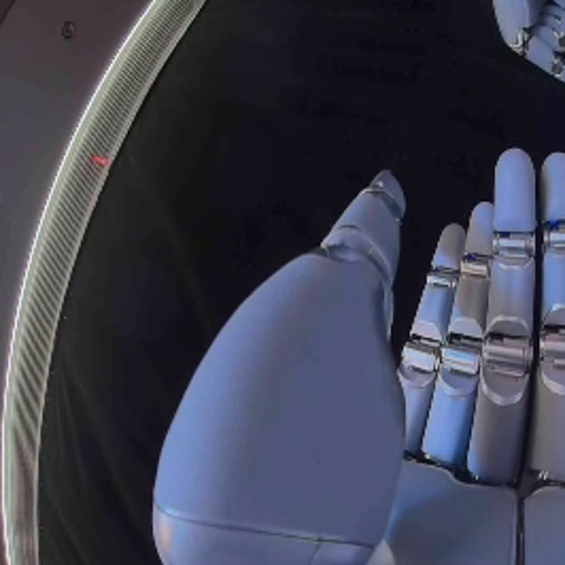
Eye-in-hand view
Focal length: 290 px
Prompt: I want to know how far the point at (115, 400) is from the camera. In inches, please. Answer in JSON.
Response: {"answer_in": 35.2}

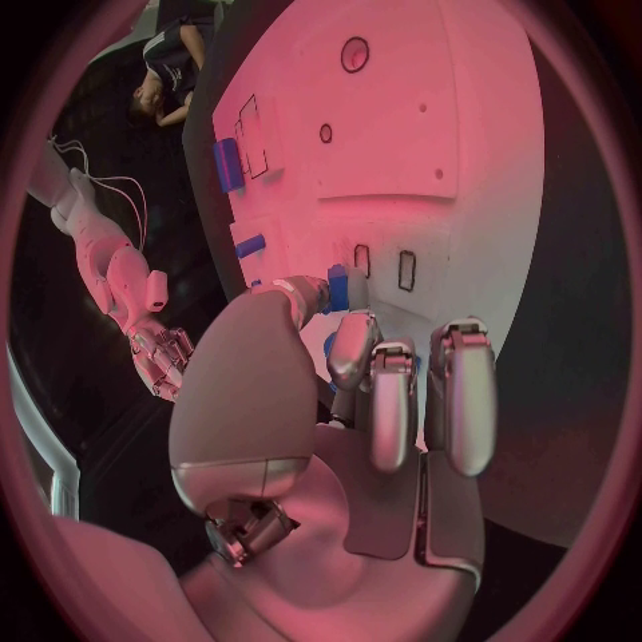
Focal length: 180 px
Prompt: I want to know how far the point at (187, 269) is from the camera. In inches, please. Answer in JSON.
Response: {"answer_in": 33.3}

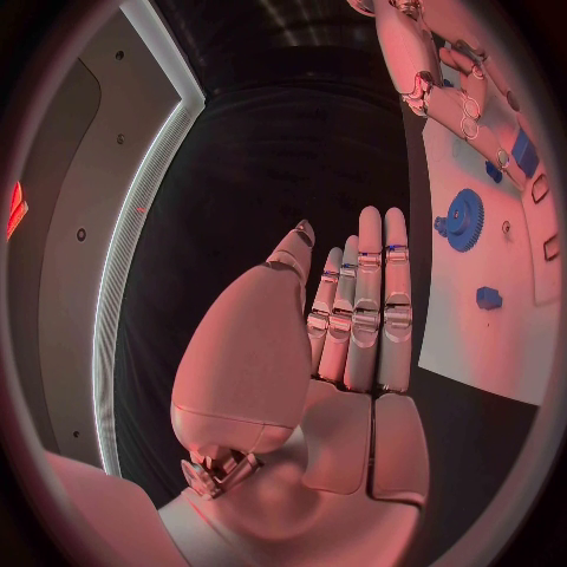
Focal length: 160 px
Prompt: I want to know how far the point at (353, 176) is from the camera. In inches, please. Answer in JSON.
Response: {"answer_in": 22.8}

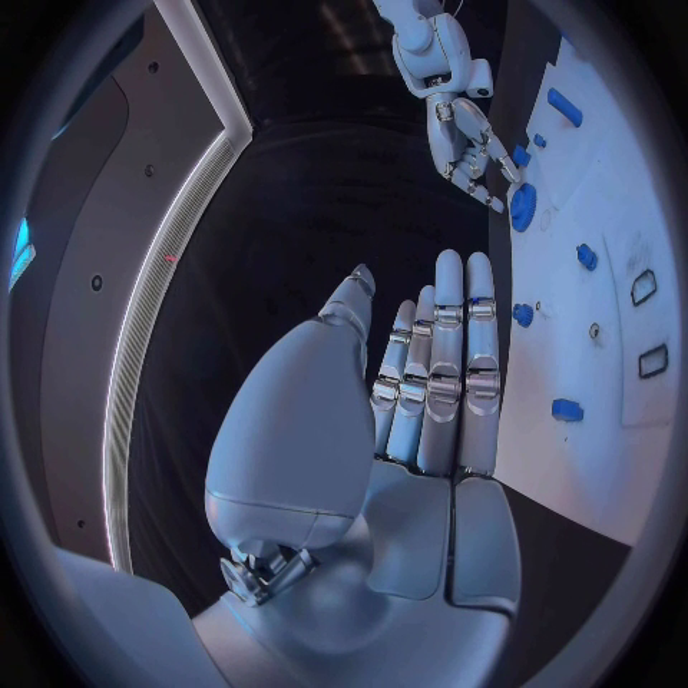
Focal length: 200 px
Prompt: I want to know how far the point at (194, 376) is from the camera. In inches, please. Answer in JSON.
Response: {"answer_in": 29.0}

